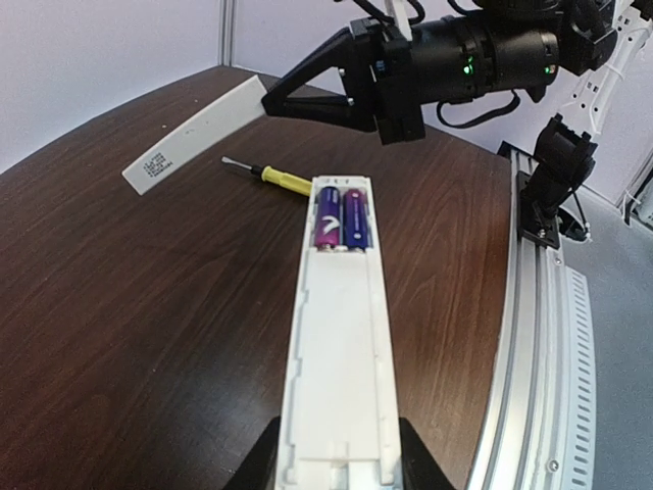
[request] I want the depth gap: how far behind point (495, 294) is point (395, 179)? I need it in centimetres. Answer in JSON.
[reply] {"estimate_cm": 12.0}
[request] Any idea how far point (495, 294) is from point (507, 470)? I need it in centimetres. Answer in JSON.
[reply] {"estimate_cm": 18.5}
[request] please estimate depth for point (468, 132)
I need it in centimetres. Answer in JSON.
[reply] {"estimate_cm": 65.2}
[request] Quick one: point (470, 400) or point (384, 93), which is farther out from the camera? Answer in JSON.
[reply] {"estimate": "point (470, 400)"}
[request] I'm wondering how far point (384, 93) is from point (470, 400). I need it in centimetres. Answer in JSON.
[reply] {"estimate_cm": 24.0}
